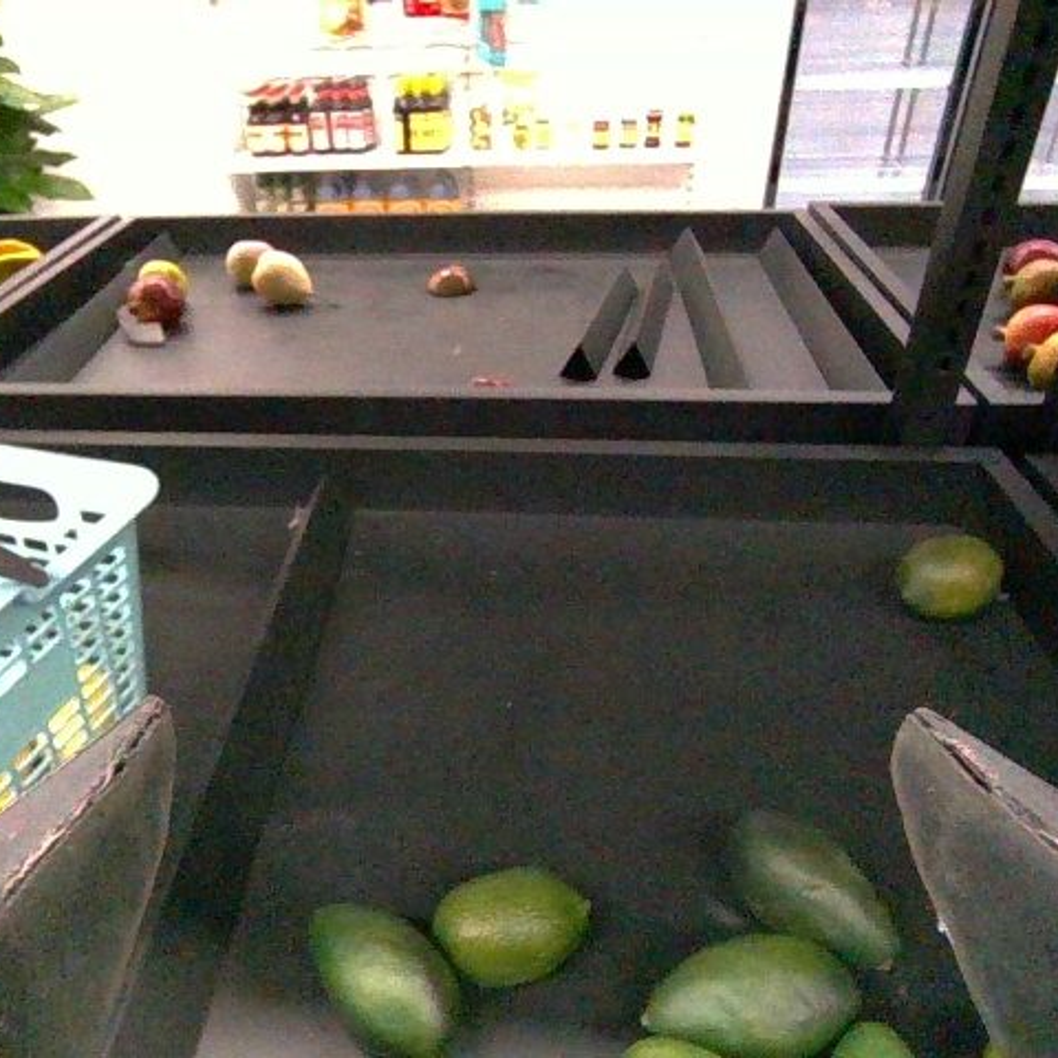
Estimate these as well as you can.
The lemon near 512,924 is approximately 7.0 centimeters in width.
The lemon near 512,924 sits 46.5 centimeters from the camera.
